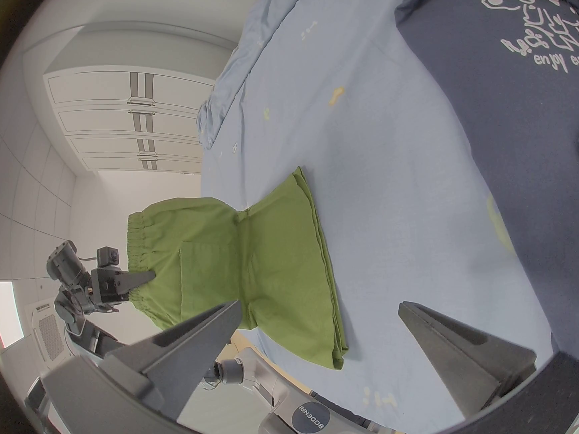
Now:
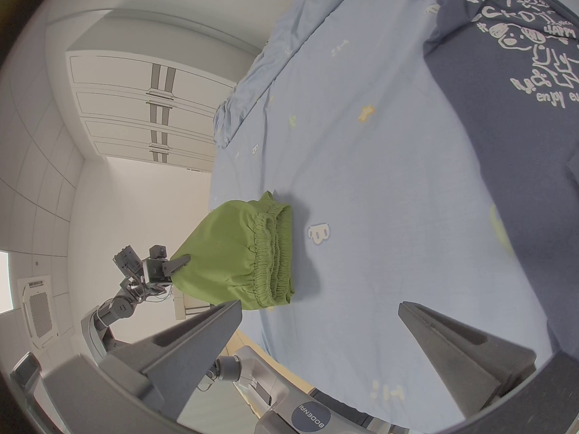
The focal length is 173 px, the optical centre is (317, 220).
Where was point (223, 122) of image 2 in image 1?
[206, 122]
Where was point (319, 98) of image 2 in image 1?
[289, 86]
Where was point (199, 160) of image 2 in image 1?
[188, 163]
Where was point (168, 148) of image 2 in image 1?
[156, 155]
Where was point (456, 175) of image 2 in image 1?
[443, 158]
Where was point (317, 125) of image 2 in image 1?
[289, 115]
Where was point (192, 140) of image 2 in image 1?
[179, 144]
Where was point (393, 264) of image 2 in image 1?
[375, 267]
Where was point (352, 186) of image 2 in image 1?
[326, 179]
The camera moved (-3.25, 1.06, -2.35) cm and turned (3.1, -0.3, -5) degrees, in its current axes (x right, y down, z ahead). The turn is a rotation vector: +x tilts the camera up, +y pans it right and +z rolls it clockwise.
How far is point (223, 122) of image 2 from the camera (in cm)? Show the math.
In image 1: (206, 122)
Lens distortion: too large to triangulate
Depth ≈ 89.0 cm
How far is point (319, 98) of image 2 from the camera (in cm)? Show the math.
In image 1: (289, 86)
Lens distortion: too large to triangulate
Depth ≈ 31.2 cm
